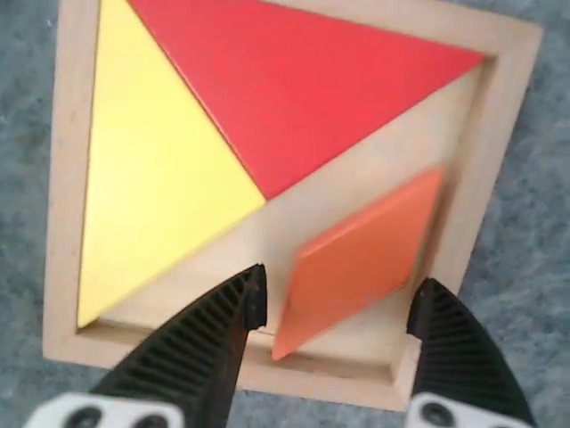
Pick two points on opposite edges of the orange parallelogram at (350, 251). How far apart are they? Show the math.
Real size ≈ 2.7 cm
Edge pixels: (334, 224), (379, 299)
Size in the image = √((379 - 334)² + (299 - 224)²) = 87 px
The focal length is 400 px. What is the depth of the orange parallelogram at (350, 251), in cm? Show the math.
Depth = focal length × real size / size in the image = 400 × 2.7 / 87 = 12.4 cm
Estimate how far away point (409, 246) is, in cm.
12.1
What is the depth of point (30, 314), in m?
0.132
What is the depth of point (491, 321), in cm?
13.2
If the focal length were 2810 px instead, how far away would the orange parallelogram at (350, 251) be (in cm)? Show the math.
Depth = focal length × real size / size in the image = 2810 × 2.7 / 87 = 87.2 cm
